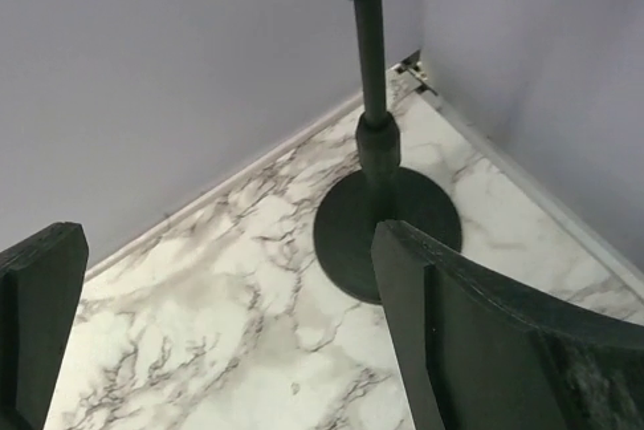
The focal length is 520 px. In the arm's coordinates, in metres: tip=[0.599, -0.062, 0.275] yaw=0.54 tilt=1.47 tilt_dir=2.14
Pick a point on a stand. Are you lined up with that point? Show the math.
Stand: at (383, 191)
Spot straight below the gripper: (342, 397)
Gap right in the picture ≈ 0.047 m
Gap up in the picture ≈ 0.104 m
Picture right, in the arm's axes = (cos(yaw), sin(yaw)) = (cos(0.54), sin(0.54)) = (0.858, 0.514)
Picture up, in the arm's axes = (-sin(yaw), cos(yaw)) = (-0.514, 0.858)
Move = gap right × picture right + gap up × picture up = 0.047 × (0.858, 0.514) + 0.104 × (-0.514, 0.858) = (-0.013, 0.113) m
Goal = tip + move = (0.599, -0.062) + (-0.013, 0.113) = (0.586, 0.051) m
Length of the move = √((-0.013)² + 0.113²) = 0.114 m
Lined up (within 0.02 m)? 0.114 ≥ 0.02, so no
